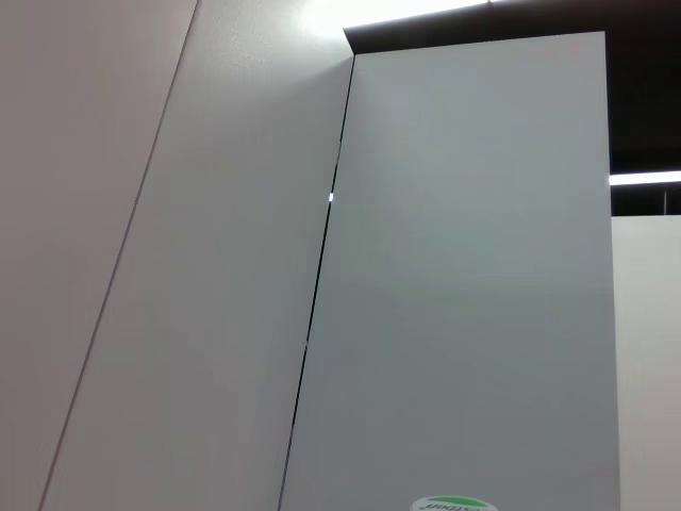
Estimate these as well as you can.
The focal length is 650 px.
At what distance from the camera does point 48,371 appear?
47.7 centimeters or so.
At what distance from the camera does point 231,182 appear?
Approximately 73.6 centimeters.
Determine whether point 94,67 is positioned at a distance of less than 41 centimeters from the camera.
Nope.
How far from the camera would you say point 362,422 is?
It's roughly 85.6 centimeters from the lens.
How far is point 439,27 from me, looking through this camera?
About 287.3 centimeters from the camera.
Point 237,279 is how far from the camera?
Somewhere near 74.7 centimeters.
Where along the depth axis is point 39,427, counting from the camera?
Looks like 47.1 centimeters.
